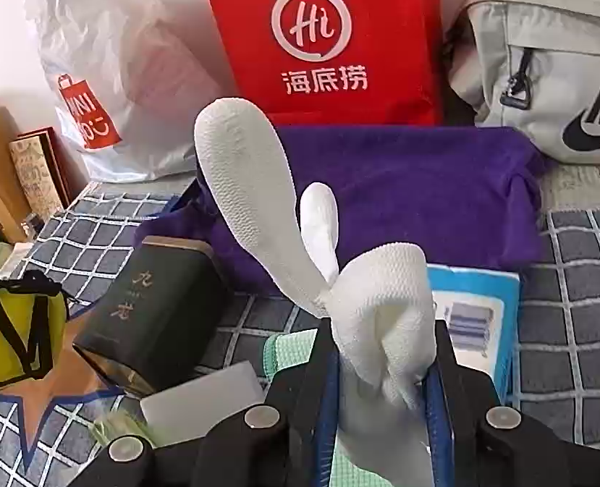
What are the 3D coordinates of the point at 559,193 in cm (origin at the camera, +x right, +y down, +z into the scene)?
(24.7, -4.7, 37.3)

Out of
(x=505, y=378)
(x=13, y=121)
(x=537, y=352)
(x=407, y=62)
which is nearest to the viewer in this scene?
(x=505, y=378)

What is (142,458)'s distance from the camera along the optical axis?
0.226 feet

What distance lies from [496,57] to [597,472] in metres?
0.423

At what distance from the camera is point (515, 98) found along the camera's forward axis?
382mm

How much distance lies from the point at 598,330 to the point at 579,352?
0.078 ft

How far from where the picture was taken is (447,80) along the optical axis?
0.465 metres

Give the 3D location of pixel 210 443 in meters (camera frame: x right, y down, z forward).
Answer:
(-0.017, 0.035, 0.072)

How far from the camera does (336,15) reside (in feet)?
1.298

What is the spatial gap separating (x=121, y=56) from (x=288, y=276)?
0.414 m

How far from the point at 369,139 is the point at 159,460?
1.416ft

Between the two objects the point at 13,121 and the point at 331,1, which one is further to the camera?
the point at 13,121

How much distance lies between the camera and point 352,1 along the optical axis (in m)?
0.381

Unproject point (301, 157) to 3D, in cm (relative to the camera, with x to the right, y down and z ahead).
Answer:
(0.1, -9.5, 49.1)

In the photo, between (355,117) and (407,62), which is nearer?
(407,62)

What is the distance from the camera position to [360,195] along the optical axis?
0.432 m

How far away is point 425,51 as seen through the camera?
1.303ft

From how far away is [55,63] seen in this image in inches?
17.21

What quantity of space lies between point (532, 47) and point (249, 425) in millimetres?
415

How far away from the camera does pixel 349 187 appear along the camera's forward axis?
0.444m

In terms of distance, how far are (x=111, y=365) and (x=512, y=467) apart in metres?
0.303

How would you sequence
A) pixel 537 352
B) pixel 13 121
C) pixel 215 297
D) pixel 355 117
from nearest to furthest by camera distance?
pixel 537 352 → pixel 215 297 → pixel 355 117 → pixel 13 121

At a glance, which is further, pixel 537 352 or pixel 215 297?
pixel 215 297
